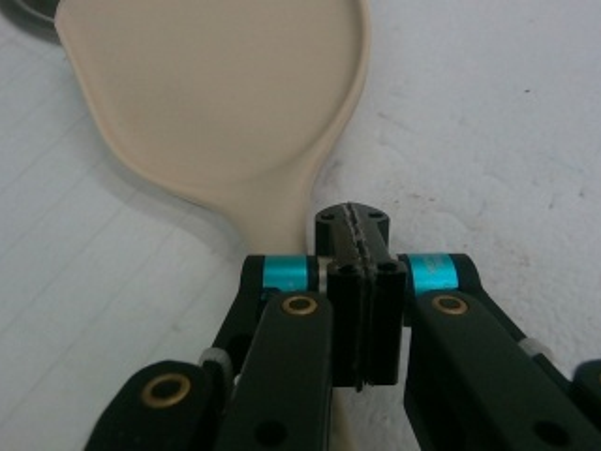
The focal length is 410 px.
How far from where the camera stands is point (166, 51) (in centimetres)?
11.5

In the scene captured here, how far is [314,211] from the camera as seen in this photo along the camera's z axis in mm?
113

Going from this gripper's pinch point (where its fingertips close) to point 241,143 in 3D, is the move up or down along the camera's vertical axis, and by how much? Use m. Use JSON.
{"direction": "up", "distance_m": 0.027}

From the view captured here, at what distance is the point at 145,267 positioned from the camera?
12.0cm

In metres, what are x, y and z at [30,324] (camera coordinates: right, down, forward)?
(-0.076, 0.028, 0.116)

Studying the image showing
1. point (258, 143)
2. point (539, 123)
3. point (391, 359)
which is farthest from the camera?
point (539, 123)

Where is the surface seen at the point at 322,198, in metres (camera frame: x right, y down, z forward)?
(0.007, -0.008, 0.126)

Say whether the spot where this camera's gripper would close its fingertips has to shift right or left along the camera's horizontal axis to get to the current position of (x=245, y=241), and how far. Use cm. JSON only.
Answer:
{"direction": "left", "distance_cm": 2.6}

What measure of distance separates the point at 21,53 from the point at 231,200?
128mm

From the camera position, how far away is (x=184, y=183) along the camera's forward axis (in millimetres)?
114

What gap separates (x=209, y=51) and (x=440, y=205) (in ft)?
0.260

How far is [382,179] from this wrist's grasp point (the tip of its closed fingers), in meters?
0.030

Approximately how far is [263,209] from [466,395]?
6.3 cm

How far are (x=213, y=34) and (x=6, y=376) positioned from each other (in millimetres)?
108

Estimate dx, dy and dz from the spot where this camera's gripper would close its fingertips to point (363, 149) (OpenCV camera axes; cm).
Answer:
(1.0, -3.1, 2.0)

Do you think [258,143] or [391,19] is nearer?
[258,143]

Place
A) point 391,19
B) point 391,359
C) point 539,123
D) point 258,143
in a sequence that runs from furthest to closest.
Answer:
point 391,19 → point 539,123 → point 258,143 → point 391,359

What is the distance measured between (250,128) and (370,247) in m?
0.047

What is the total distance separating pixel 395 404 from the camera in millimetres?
99

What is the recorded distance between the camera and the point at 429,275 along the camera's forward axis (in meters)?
0.076

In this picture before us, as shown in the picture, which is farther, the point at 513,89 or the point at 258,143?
the point at 513,89

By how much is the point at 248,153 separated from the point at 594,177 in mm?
104

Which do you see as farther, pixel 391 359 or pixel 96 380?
pixel 96 380

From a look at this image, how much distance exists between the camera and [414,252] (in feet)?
0.381

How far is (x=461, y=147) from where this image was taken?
0.426ft

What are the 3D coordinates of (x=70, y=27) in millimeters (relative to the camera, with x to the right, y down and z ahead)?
(-71, -61, 126)

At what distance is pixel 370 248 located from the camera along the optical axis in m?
0.079
